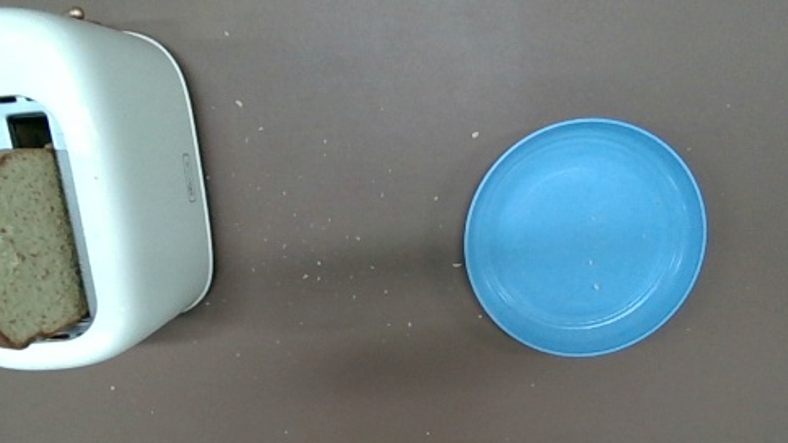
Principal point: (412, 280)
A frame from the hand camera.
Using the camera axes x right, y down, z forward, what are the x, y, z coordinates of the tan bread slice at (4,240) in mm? -222, -22, 340
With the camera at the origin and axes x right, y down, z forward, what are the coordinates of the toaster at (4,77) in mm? -237, -118, 362
